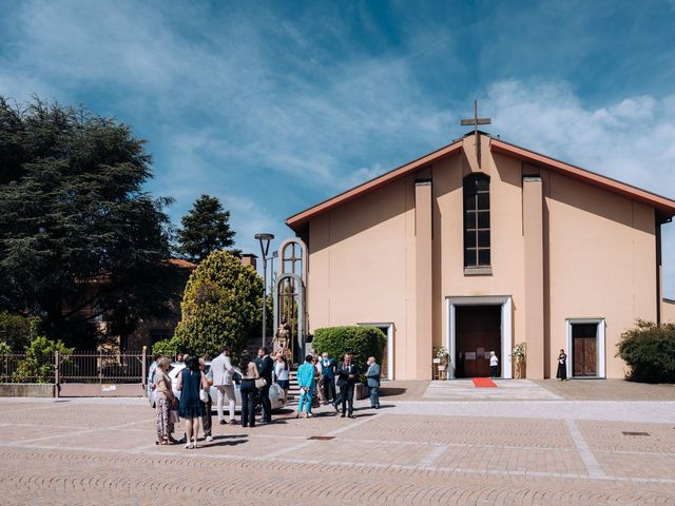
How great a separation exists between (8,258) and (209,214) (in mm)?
25196

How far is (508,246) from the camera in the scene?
30.3 m

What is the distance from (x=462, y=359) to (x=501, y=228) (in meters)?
6.20

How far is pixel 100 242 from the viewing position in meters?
32.5

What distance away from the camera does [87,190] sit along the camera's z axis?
33.6 metres

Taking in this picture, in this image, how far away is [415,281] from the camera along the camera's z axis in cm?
3034

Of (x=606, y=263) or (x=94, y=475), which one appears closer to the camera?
(x=94, y=475)

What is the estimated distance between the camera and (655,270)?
29.3 meters

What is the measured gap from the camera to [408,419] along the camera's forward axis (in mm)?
16625

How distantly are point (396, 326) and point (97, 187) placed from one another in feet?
49.0

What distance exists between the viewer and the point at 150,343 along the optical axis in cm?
4003

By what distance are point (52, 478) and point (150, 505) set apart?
7.47 feet

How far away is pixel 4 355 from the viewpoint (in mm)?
25406

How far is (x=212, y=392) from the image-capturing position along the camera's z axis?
17141 millimetres

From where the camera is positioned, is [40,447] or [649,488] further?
[40,447]

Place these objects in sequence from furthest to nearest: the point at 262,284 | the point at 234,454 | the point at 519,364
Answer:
the point at 262,284
the point at 519,364
the point at 234,454

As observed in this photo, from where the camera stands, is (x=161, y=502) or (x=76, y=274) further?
(x=76, y=274)

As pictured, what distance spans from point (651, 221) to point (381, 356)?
13003mm

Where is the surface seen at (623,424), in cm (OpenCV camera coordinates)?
(624, 374, 1569)

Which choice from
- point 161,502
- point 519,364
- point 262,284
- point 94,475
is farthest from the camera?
point 262,284

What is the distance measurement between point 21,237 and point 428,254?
57.8 ft

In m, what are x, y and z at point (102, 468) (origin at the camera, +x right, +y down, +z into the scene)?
(-3.30, 3.03, 10.12)

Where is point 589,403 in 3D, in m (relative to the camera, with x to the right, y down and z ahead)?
(7.18, 4.29, 20.53)
